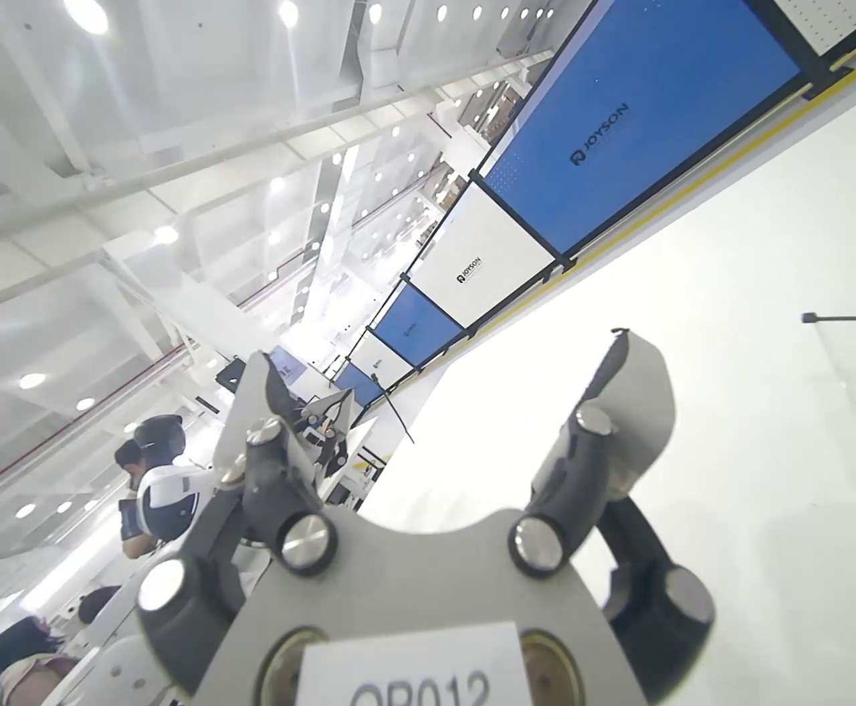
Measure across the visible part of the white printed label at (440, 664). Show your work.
Actual span ≈ 3.2 cm
Endpoints: (302, 664), (523, 664)
Apparent span = 523 - 302 = 221 px
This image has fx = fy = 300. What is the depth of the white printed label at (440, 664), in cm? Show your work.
Depth = focal length · actual span / apparent span = 300 · 3.2 / 221 = 4.3 cm
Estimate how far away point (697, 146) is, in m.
1.473
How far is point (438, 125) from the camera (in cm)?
534.2
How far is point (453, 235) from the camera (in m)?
2.407
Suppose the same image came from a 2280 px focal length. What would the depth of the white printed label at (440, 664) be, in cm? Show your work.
Depth = focal length · actual span / apparent span = 2280 · 3.2 / 221 = 33.0 cm
